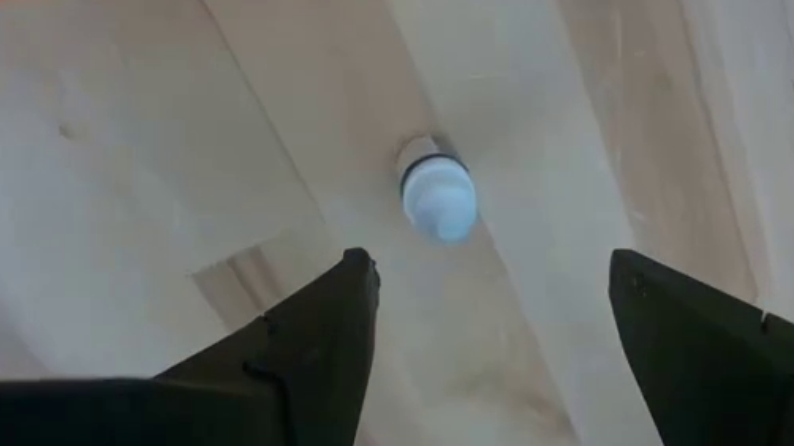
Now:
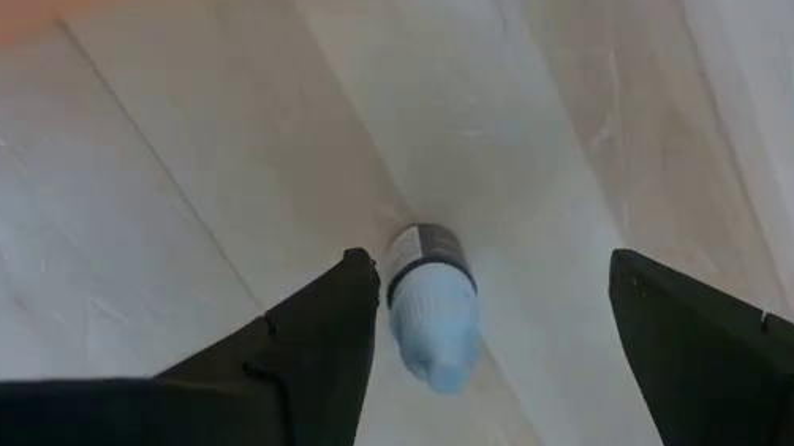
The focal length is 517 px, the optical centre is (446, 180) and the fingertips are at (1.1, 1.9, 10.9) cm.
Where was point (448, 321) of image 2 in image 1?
[451, 195]
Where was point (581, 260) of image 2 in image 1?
[572, 180]
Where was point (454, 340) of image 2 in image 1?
[455, 208]
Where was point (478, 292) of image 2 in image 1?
[475, 187]
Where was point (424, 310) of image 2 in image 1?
[432, 188]
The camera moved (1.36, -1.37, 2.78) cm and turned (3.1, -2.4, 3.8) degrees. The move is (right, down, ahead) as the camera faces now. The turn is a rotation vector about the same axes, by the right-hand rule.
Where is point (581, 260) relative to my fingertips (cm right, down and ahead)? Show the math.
In image 1: (572, 180)
Lens distortion: small
Corrected for the turn = (572, 180) rotated by (-3.1, 2.4, -3.8) degrees = (596, 199)
Parallax in y = 199 - 260 = -61 px
Pixels from centre = 199 - 180 = 19 px
Depth = (focal length * move down - pixels from centre * move ahead) / parallax = (517 * (-1.37) - 19 * 2.78) / (-61) = (-708.29 - 52.82) / (-61) = -761.11 / (-61) = 12.5 cm
Right of the camera = (x - centre x) * depth / focal length = (581 - 446) * 12.5 / 517 = 3.3 cm
Down from the camera = (y - centre y) * depth / focal length = (260 - 180) * 12.5 / 517 = 1.9 cm
Offset = (right, down, depth) - fingertips = (3.3, 1.9, 12.5) - (1.1, 1.9, 10.9) = (2.2, 0.0, 1.6) cm
Between the fingers? maybe
